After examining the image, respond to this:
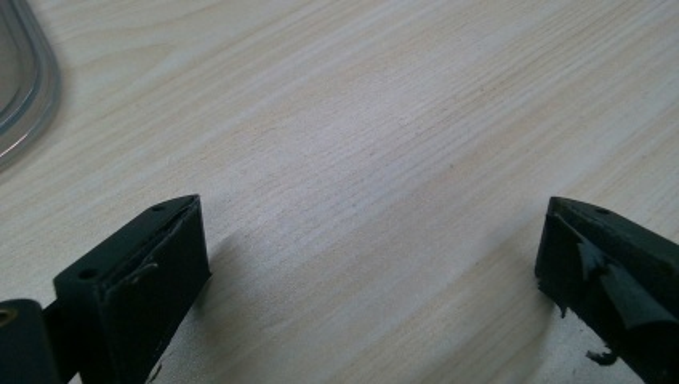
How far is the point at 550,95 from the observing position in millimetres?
123

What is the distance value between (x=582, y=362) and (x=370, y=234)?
0.061 metres

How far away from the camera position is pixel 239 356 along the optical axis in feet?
0.285

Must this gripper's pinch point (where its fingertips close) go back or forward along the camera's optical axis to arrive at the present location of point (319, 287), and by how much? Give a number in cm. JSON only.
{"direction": "back", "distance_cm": 1.8}

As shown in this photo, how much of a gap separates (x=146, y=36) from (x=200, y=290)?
4.34 inches

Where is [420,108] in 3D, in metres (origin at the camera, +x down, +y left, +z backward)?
(-0.029, -0.029, -0.121)

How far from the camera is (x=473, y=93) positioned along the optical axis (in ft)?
0.406

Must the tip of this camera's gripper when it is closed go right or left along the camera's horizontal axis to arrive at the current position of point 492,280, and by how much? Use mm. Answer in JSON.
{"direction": "right", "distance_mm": 32}

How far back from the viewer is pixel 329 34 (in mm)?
138

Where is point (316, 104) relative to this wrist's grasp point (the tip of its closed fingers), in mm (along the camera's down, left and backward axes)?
(-37, 18, -10)

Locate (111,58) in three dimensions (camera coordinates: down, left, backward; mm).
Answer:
(-52, 89, -134)

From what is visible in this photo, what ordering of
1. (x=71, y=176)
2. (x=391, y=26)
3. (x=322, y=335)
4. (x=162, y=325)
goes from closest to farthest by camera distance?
(x=162, y=325), (x=322, y=335), (x=71, y=176), (x=391, y=26)

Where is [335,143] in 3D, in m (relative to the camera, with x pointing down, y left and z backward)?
(-0.016, 0.001, -0.115)

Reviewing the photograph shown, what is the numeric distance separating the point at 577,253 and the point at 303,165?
7.6cm

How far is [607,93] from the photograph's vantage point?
0.405 ft

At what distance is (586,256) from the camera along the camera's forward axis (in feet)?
0.229

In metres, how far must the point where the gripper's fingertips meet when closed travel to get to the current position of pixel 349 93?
0.044

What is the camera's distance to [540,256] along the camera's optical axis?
0.295 ft

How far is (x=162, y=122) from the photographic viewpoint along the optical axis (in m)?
0.120

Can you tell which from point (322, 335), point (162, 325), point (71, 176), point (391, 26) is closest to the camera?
point (162, 325)

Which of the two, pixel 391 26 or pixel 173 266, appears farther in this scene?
pixel 391 26

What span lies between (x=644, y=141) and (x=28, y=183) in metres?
0.202

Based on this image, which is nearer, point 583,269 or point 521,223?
point 583,269

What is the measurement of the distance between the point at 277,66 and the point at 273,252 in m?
0.072

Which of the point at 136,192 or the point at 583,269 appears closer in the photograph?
the point at 583,269

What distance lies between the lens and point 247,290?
94mm

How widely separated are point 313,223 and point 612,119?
109 mm
